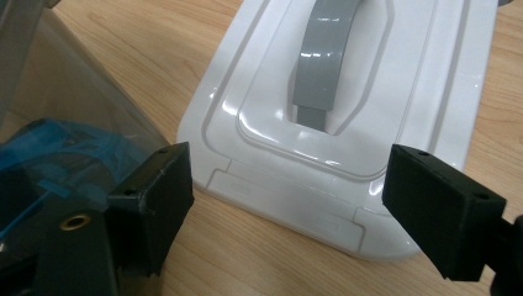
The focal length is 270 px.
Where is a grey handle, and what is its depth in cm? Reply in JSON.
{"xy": [323, 61], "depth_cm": 14.8}
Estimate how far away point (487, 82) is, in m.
0.171
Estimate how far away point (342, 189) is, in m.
0.155
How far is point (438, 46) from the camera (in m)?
0.176
